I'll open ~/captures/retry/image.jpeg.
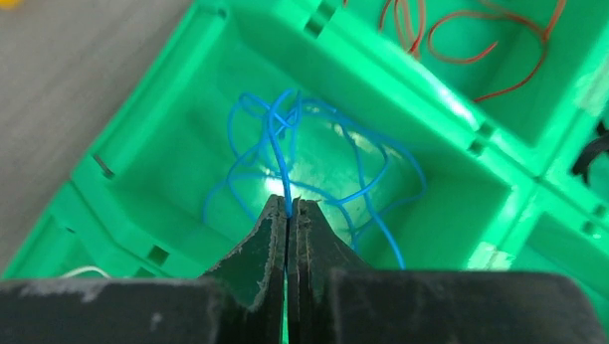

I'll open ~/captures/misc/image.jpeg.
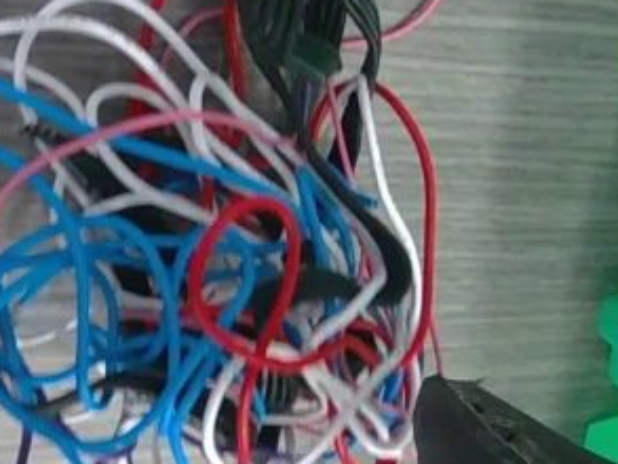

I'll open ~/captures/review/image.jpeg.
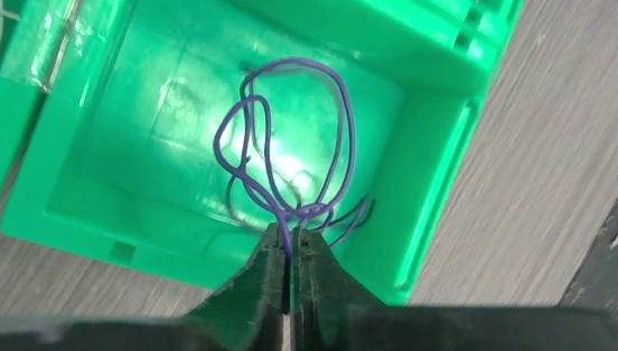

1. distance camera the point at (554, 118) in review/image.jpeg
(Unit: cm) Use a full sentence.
The point at (554, 118) in review/image.jpeg sits 31.1 cm from the camera.
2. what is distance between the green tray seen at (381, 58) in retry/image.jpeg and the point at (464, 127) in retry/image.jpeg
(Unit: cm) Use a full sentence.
From the green tray seen at (381, 58) in retry/image.jpeg to the point at (464, 127) in retry/image.jpeg it is 4.8 cm.
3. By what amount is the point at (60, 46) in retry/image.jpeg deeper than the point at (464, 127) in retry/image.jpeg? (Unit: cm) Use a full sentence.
Seen from the camera, the point at (60, 46) in retry/image.jpeg lies further off than the point at (464, 127) in retry/image.jpeg by about 4.1 cm.
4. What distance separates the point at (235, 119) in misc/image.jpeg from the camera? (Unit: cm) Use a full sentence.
The distance between the lens and the point at (235, 119) in misc/image.jpeg is 15.3 cm.
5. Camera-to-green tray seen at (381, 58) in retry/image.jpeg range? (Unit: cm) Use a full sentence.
Seen from the camera, the green tray seen at (381, 58) in retry/image.jpeg lies at a depth of 18.1 cm.
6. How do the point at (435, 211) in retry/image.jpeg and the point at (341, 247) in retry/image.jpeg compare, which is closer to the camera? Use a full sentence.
Of the point at (435, 211) in retry/image.jpeg and the point at (341, 247) in retry/image.jpeg, the lower depth value goes to the point at (341, 247) in retry/image.jpeg.
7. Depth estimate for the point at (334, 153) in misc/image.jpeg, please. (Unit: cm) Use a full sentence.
The range from the camera to the point at (334, 153) in misc/image.jpeg is 17.4 cm.
